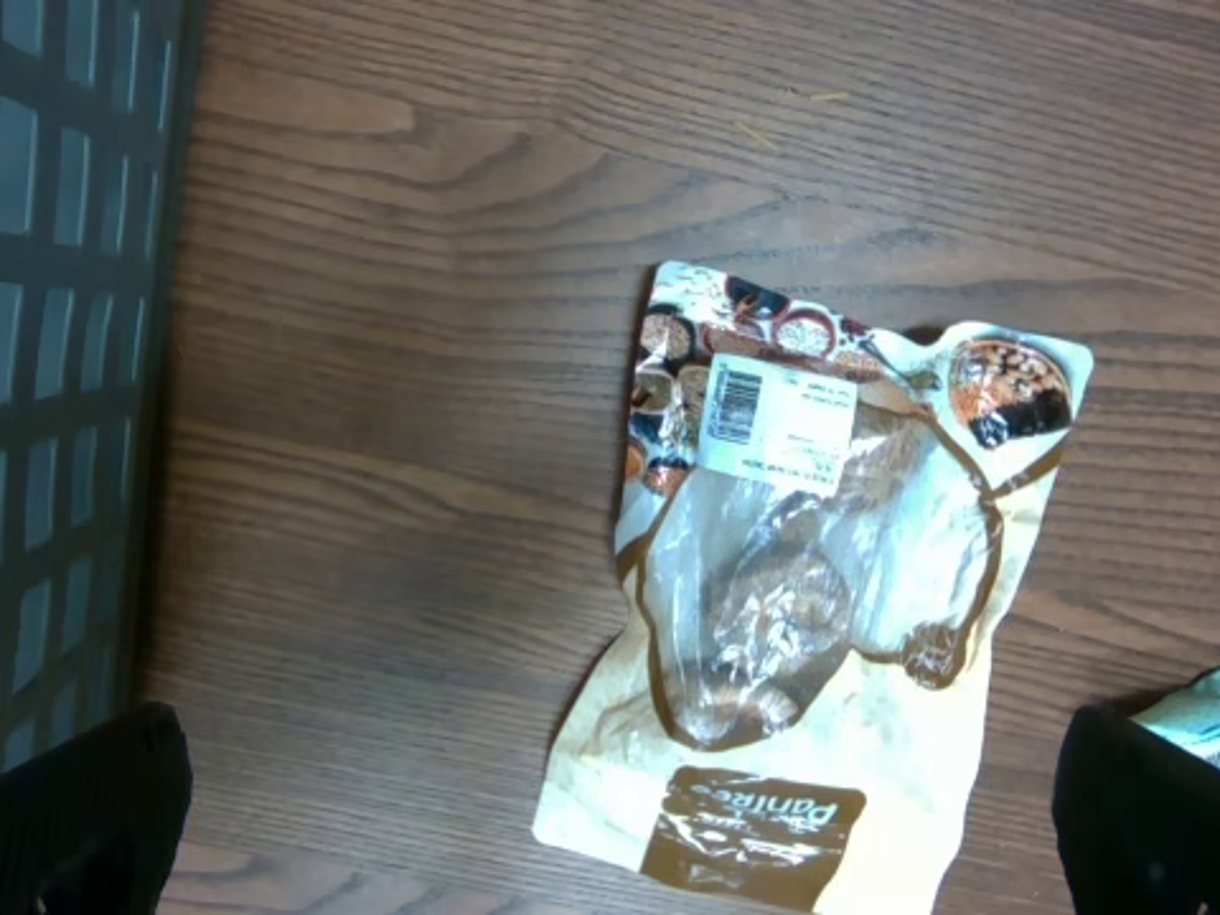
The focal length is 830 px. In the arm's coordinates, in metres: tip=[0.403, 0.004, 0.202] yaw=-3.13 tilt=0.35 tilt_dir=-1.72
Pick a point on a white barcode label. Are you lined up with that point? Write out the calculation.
White barcode label: at (779, 410)
Where the gripper would land: (574, 489)
Offset right in the image ≈ 0.066 m
Offset up in the image ≈ 0.031 m
Image right, in the arm's axes = (cos(yaw), sin(yaw)) = (cos(-3.13), sin(-3.13)) = (-1.000, -0.012)
Image up, in the arm's axes = (-sin(yaw), cos(yaw)) = (0.012, -1.000)
Move = offset right * image right + offset up * image up = 0.066 * (-1.000, -0.012) + 0.031 * (0.012, -1.000) = (-0.066, -0.032) m
Goal = tip + move = (0.403, 0.004) + (-0.066, -0.032) = (0.337, -0.028) m
Length of the move = sqrt((-0.066)^2 + (-0.032)^2) = 0.073 m
Lined up (within 0.02 m)? 0.073 >= 0.02, so no
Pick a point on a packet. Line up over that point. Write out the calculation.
Packet: at (842, 458)
Where the gripper would land: (574, 489)
Offset right in the image ≈ 0.089 m
Offset up in the image ≈ 0.015 m
Image right, in the arm's axes = (cos(yaw), sin(yaw)) = (cos(-3.13), sin(-3.13)) = (-1.000, -0.012)
Image up, in the arm's axes = (-sin(yaw), cos(yaw)) = (0.012, -1.000)
Move = offset right * image right + offset up * image up = 0.089 * (-1.000, -0.012) + 0.015 * (0.012, -1.000) = (-0.089, -0.016) m
Goal = tip + move = (0.403, 0.004) + (-0.089, -0.016) = (0.314, -0.012) m
Length of the move = sqrt((-0.089)^2 + (-0.016)^2) = 0.090 m
Lined up to begin with (within 0.02 m)? 0.090 >= 0.02, so no
